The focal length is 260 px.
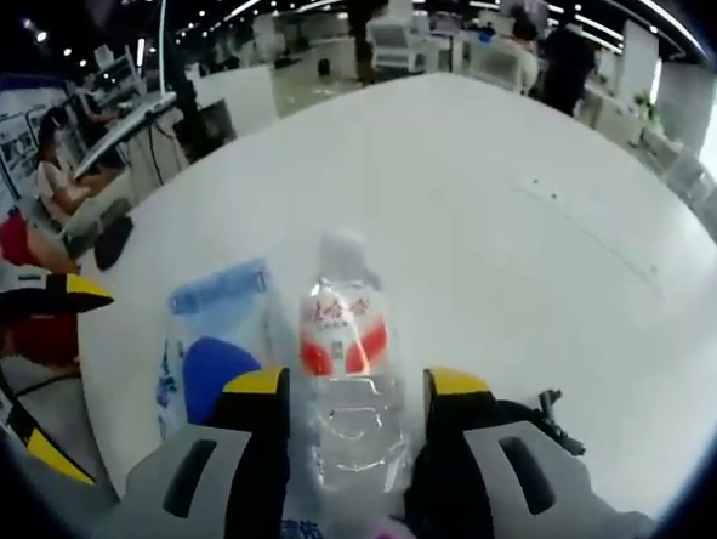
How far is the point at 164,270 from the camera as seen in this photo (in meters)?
0.231

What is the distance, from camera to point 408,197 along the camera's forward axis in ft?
0.864

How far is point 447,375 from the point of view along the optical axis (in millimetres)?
96

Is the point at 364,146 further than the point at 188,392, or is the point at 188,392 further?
the point at 364,146

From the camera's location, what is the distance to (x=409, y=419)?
14.1 centimetres

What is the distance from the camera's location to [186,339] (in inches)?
6.65

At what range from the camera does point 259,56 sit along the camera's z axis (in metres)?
3.131

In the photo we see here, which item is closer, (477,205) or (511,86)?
(477,205)

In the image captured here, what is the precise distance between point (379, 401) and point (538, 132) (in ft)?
1.823

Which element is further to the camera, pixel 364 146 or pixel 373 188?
pixel 364 146

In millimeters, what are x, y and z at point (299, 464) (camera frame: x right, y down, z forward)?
(-34, 116, 118)

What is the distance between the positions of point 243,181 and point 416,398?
0.329 meters

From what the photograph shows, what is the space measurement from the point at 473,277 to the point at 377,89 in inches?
22.94

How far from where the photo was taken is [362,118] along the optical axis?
413 mm

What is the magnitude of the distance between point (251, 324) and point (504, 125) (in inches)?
20.88

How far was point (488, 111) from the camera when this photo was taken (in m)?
0.436

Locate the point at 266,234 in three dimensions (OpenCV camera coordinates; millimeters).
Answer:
(-93, -34, 247)

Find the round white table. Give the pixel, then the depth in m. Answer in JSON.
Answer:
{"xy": [482, 215], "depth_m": 0.241}
